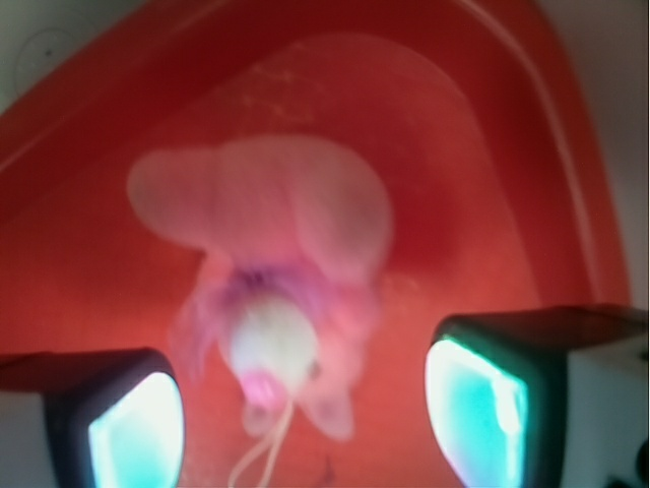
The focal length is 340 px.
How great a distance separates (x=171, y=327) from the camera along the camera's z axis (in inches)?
3.55

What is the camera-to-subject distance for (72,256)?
85 mm

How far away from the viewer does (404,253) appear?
89 millimetres

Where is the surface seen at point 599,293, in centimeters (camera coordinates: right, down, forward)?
(8.1, 1.2, 8.6)

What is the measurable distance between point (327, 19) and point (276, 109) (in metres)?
0.023

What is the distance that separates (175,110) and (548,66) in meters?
0.090

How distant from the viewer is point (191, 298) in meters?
0.089

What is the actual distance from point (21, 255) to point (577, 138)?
0.146 m

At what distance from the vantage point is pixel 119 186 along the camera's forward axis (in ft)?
0.270

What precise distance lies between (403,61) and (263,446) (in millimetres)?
112

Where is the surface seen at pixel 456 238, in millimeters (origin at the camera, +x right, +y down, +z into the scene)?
(40, -3, 89)

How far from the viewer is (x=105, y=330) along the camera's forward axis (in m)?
0.090

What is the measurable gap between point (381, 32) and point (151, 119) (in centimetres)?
5.9

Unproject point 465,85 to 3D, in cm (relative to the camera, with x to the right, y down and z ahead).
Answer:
(3.9, -4.0, 8.0)

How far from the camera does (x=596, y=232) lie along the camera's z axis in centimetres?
8.3

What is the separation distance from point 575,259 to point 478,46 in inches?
2.41

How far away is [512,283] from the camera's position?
0.303 feet

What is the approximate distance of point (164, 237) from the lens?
8.5cm
